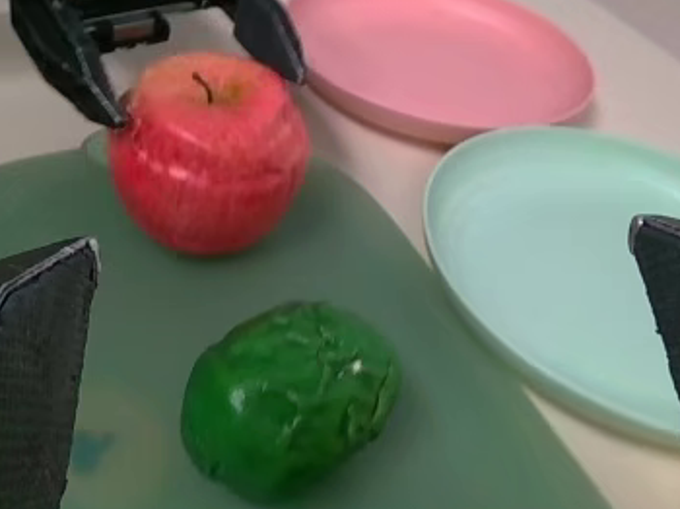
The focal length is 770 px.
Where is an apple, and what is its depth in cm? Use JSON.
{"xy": [208, 162], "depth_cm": 27.6}
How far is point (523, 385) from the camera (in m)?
0.295
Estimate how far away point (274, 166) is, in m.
0.291
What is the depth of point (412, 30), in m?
0.531
